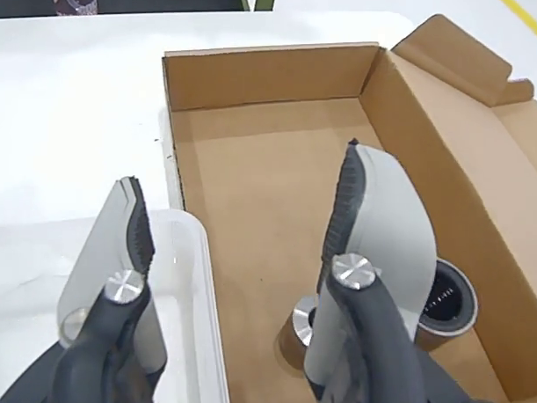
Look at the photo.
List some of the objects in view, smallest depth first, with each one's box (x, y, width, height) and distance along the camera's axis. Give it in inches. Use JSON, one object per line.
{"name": "metal cylinder", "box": [416, 258, 62, 93], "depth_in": 10.1}
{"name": "metal cylinder", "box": [276, 295, 41, 75], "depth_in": 10.8}

